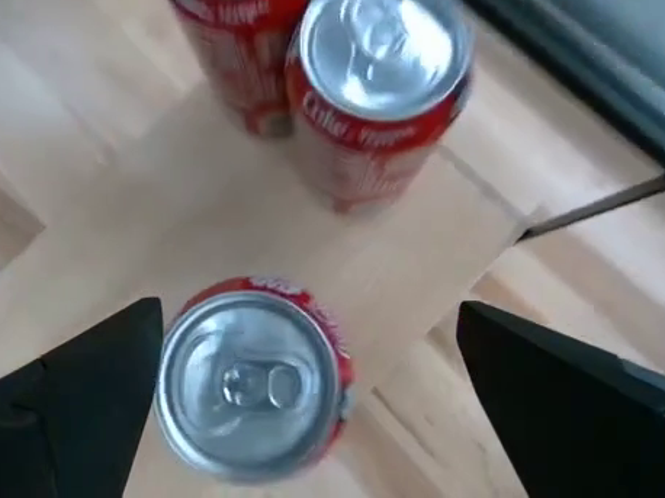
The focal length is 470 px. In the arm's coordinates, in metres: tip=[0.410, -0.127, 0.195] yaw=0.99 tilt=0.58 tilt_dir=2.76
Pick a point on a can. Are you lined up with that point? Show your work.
Can: pixel (250, 385)
Where the gripper would land: (326, 320)
Offset right in the image ≈ -0.022 m
Offset up in the image ≈ -0.018 m
Image right, in the arm's axes = (cos(yaw), sin(yaw)) = (cos(0.99), sin(0.99)) = (0.549, 0.836)
Image up, in the arm's axes = (-sin(yaw), cos(yaw)) = (-0.836, 0.549)
Move = offset right × image right + offset up × image up = -0.022 × (0.549, 0.836) + (-0.018) × (-0.836, 0.549) = (0.003, -0.028) m
New position = tip + move = (0.410, -0.127) + (0.003, -0.028) = (0.413, -0.155) m
Length of the move = √(0.003² + (-0.028)²) = 0.028 m
Lined up (within 0.02 m)? 0.028 ≥ 0.02, so no
